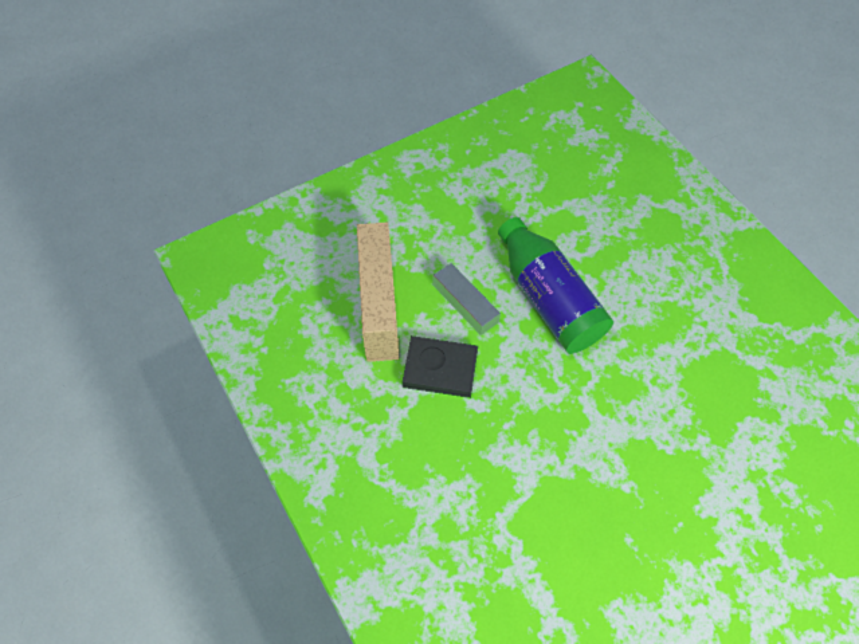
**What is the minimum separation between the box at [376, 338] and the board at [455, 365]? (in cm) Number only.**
0.9

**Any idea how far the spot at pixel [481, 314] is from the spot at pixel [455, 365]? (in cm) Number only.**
6.2

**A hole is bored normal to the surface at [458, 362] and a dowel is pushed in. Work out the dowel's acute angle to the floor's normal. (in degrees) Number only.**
0

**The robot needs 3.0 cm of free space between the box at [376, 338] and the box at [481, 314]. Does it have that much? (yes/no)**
yes

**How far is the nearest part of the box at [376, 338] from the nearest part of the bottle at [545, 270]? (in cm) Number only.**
12.0

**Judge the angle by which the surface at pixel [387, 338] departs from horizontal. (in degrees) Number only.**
90

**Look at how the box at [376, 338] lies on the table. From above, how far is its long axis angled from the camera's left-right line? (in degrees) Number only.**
85

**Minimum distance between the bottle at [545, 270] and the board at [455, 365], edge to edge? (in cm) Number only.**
7.3

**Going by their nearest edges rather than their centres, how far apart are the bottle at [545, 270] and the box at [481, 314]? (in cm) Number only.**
3.5

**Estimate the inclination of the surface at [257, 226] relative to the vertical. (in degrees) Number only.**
90

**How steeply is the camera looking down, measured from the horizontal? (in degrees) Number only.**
61

